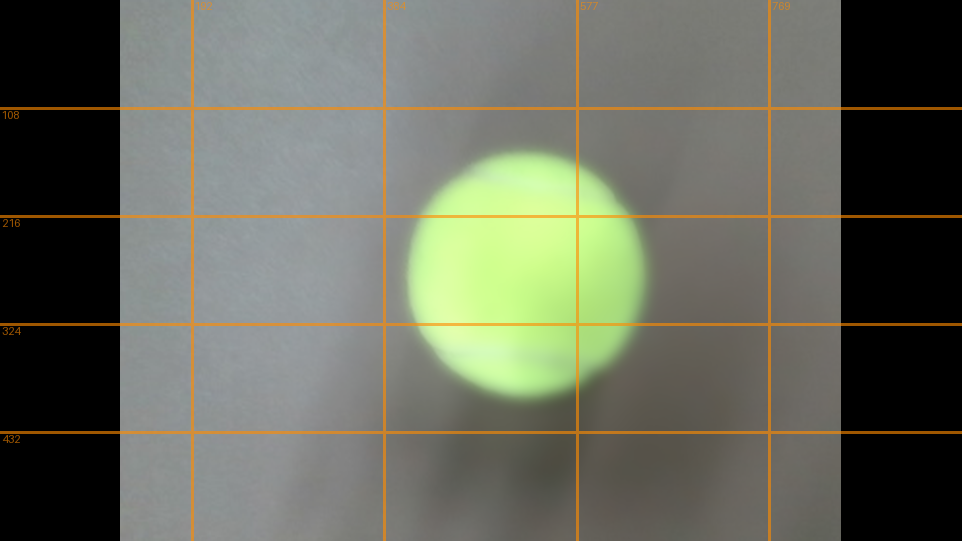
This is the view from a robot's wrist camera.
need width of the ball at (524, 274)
About 61 mm.
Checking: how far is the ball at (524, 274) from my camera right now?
About 182 mm.
